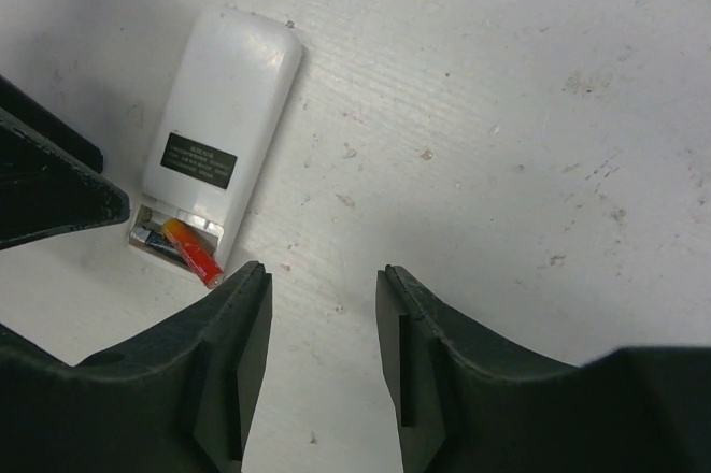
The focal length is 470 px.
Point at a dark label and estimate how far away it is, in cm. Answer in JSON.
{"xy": [200, 161], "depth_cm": 22.6}
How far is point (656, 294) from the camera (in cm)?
21.1
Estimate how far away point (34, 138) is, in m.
0.170
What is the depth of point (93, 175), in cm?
18.7
